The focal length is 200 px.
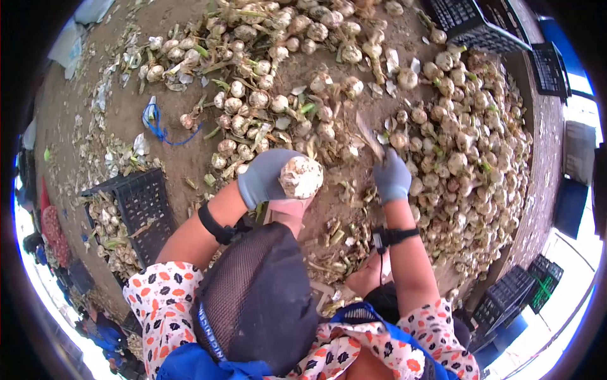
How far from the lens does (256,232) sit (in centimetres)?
28.5

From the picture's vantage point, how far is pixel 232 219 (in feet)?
0.986

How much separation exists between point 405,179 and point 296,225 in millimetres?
295

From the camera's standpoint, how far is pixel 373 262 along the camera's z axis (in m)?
0.592

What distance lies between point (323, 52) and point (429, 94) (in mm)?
347

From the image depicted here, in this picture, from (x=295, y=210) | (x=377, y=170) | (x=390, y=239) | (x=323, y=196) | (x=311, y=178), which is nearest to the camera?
(x=311, y=178)

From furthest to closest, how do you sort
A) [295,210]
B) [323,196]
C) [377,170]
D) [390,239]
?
[323,196]
[295,210]
[377,170]
[390,239]

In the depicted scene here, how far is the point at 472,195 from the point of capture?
0.461m

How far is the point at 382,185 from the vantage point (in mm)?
429

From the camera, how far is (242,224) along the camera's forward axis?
1.116 feet

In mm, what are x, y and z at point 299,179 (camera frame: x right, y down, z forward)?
(-17, -17, 268)

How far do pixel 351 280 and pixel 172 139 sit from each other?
768 millimetres

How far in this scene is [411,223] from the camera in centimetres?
38.4

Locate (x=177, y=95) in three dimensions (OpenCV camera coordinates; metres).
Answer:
(-0.428, -0.305, 0.451)

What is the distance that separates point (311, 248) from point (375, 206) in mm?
245

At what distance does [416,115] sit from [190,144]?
26.35 inches

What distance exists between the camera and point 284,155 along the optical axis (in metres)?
0.316

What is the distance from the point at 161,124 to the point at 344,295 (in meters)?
0.937

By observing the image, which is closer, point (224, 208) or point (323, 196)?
point (224, 208)

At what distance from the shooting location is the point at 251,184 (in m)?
0.295

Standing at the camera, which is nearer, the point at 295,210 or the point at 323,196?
the point at 295,210

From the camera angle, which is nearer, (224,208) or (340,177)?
(224,208)

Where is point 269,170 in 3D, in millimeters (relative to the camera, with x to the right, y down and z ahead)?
(-68, -33, 300)
